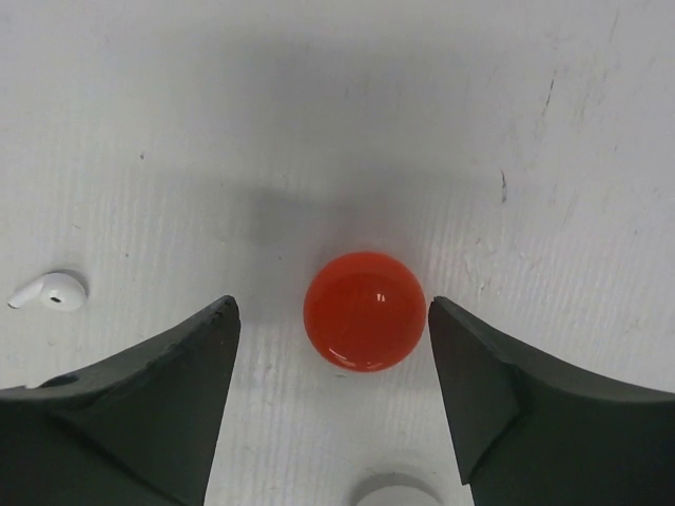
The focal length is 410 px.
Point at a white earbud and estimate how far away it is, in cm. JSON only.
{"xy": [59, 292], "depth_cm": 17.1}
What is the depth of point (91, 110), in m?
0.167
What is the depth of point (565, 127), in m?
0.169
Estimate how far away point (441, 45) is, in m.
0.164
